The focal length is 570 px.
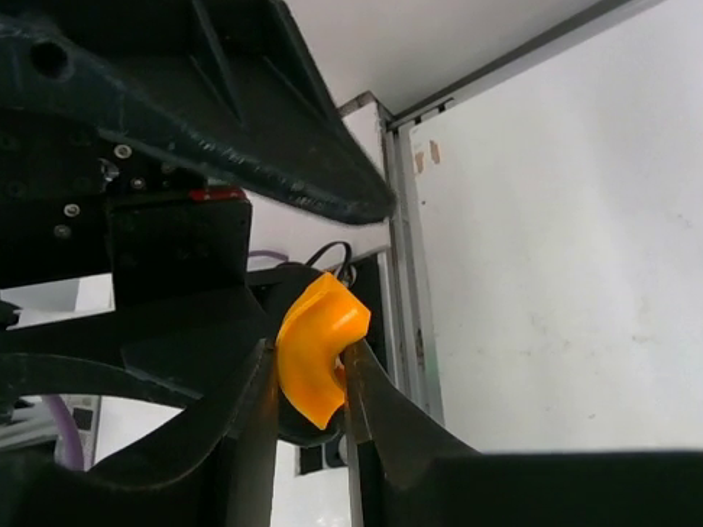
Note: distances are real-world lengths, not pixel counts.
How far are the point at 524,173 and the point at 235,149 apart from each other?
43.8cm

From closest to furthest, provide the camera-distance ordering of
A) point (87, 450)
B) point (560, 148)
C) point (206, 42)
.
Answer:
point (206, 42)
point (560, 148)
point (87, 450)

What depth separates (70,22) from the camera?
0.437 ft

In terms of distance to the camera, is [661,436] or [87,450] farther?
[87,450]

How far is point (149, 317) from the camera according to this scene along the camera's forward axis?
191 mm

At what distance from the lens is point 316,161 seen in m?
0.12

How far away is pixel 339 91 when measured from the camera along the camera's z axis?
0.68m

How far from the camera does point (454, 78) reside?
687mm

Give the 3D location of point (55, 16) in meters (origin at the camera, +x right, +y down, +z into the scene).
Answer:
(-0.069, -0.057, 0.130)

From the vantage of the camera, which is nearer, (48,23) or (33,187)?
(48,23)

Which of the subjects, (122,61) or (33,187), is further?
(33,187)

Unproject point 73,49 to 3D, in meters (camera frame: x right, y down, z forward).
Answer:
(-0.059, -0.045, 0.120)

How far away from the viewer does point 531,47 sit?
2.066 feet

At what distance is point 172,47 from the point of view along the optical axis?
0.15m

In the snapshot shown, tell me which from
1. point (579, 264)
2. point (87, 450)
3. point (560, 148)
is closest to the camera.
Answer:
point (579, 264)

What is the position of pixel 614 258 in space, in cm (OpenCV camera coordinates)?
(20.0, -0.4, 44.1)

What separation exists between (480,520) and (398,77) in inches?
26.94

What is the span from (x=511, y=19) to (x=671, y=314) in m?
0.37

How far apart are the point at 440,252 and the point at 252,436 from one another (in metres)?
0.47

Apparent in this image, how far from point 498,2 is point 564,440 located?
1.430ft

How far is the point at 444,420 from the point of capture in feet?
1.56

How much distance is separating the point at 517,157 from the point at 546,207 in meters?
0.06

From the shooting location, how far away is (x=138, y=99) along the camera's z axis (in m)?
0.12
